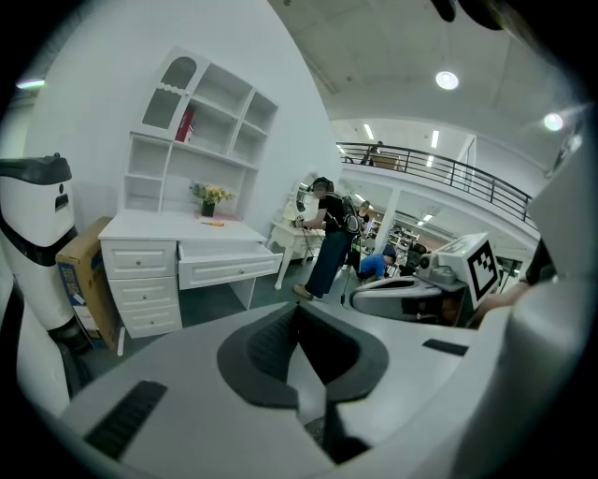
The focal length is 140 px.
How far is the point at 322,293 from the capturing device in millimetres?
1635

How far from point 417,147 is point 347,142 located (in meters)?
2.375

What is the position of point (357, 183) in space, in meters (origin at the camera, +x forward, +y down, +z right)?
(4.629, -1.847, 2.098)

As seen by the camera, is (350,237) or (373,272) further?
(373,272)

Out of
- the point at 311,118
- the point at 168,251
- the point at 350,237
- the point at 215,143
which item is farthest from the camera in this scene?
the point at 311,118

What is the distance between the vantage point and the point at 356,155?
14.786 ft

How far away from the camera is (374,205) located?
441.8 cm

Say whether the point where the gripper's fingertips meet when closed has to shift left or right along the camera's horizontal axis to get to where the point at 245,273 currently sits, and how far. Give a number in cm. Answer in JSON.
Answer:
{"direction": "left", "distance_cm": 30.7}

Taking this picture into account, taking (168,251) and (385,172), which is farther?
(385,172)

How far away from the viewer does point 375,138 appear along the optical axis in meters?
3.993

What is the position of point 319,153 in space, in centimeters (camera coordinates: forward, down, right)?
(203.2, -129.3, 32.9)

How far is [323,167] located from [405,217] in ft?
11.864

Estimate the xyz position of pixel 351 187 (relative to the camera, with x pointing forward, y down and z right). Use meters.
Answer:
(4.872, -1.782, 1.974)

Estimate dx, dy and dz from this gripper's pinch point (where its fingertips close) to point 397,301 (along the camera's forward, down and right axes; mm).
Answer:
(25, 23, 107)

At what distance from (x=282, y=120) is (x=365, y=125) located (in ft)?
14.335

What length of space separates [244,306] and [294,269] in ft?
4.052

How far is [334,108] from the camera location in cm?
345.7

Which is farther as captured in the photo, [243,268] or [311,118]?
[311,118]

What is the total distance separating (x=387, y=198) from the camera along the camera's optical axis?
4.076m

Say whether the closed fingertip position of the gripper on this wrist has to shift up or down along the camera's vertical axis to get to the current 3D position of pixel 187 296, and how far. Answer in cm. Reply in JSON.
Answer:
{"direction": "down", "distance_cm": 52.8}

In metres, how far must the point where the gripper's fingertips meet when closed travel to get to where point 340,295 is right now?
2.350

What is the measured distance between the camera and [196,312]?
0.988 meters

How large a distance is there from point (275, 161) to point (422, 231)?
16.491 ft

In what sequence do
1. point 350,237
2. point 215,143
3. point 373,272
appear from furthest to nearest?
point 373,272 > point 350,237 > point 215,143

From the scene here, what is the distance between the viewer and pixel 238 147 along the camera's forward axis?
117.1cm

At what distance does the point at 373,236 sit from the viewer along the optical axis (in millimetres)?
4098

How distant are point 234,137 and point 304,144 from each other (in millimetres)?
1124
